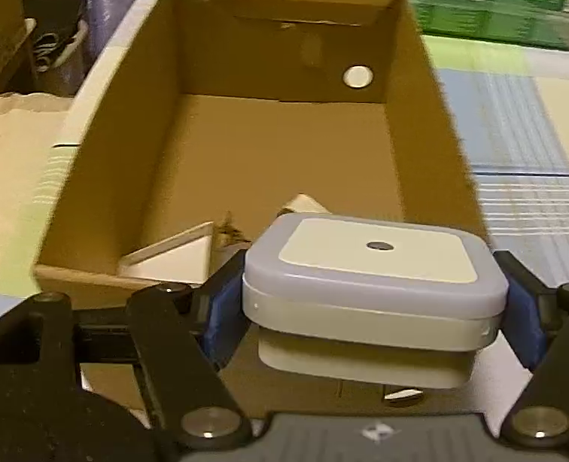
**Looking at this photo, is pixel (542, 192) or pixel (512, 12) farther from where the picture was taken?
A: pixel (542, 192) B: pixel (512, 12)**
B: pixel (512, 12)

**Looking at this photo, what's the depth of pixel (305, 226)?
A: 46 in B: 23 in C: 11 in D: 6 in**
D: 6 in

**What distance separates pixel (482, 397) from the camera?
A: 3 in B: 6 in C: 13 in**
C: 13 in

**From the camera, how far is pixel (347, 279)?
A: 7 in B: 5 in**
B: 5 in

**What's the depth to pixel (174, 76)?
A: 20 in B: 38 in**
A: 20 in

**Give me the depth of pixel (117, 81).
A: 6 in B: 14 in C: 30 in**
B: 14 in

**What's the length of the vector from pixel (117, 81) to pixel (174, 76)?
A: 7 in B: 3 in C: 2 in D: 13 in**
A: 7 in

